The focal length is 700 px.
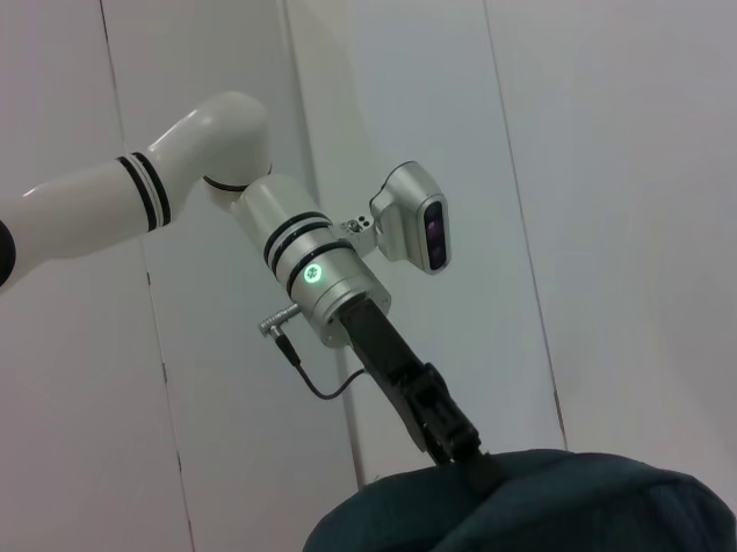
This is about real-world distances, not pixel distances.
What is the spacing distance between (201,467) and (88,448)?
0.693ft

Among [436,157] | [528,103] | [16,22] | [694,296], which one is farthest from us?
[16,22]

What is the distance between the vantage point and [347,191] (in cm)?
121.6

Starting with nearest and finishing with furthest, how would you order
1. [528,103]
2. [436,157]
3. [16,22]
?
[528,103]
[436,157]
[16,22]

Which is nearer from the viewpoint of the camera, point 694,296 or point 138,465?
point 694,296

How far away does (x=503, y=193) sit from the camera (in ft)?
2.606

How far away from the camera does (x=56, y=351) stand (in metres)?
1.320

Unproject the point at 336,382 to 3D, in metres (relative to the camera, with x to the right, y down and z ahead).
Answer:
(-0.066, 0.217, 1.435)

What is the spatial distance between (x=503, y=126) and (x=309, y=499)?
0.944 metres

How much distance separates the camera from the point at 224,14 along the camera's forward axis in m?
1.335

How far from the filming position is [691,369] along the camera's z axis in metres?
0.590

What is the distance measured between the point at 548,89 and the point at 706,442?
35.6cm

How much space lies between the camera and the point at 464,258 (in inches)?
35.22

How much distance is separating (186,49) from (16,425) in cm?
76.3

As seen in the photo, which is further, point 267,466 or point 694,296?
point 267,466

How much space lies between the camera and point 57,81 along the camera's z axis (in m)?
1.285

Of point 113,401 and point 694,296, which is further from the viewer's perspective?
point 113,401

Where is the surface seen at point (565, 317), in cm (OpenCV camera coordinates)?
(20.5, 4.3, 73.0)

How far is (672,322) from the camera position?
23.63 inches

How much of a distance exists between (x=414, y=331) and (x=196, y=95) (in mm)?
639

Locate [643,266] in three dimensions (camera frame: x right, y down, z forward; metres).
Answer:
(0.242, -0.009, 0.619)

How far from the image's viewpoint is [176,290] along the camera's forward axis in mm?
1358

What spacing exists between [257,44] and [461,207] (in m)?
0.674
